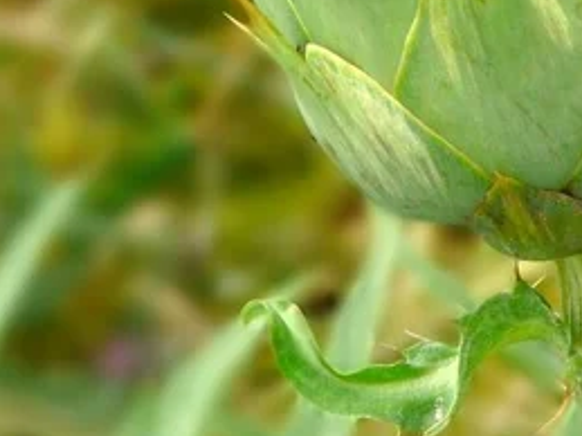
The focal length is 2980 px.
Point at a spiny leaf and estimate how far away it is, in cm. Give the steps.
Pixel: (419, 369)
Endpoints: (286, 376), (565, 340)
Size in pixels = sqrt((565 - 286)^2 + (376 - 340)^2) = 281 px
Real size: about 3.1 cm
Depth = focal length * real size / size in pixels = 2980 * 3.1 / 281 = 32.9 cm
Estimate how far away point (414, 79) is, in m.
0.318
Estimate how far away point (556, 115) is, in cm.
31.5
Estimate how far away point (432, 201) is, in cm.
32.2
